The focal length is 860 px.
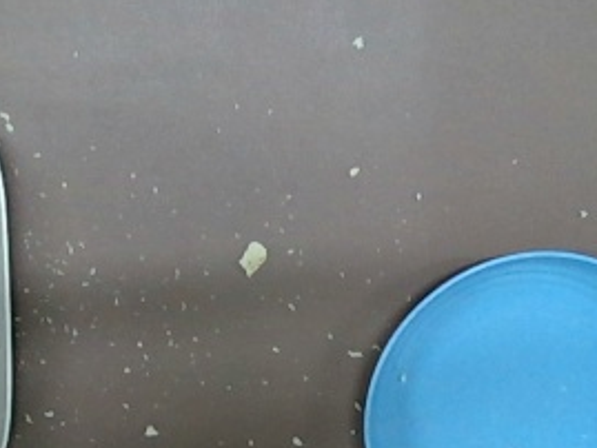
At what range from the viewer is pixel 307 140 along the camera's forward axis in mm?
498

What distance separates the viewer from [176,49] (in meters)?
0.49

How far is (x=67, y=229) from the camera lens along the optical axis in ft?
1.61

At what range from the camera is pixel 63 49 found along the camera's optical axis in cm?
48.1

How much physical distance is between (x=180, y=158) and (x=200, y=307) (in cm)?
8.6

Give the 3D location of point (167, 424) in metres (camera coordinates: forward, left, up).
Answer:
(0.509, 0.080, -0.122)

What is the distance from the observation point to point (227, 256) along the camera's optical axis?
19.73 inches

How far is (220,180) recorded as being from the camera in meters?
0.50

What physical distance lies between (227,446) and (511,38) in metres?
0.29

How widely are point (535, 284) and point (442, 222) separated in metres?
0.07

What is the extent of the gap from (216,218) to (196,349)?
78 millimetres

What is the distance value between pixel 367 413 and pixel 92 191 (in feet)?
0.66

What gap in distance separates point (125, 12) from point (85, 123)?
2.48 inches

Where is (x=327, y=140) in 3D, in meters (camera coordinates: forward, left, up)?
(0.499, -0.016, 0.045)

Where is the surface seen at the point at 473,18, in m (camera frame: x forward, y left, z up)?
(0.499, -0.095, 0.111)

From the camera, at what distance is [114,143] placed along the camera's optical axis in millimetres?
488

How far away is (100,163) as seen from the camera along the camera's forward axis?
0.49 metres

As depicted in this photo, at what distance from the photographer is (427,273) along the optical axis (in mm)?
513
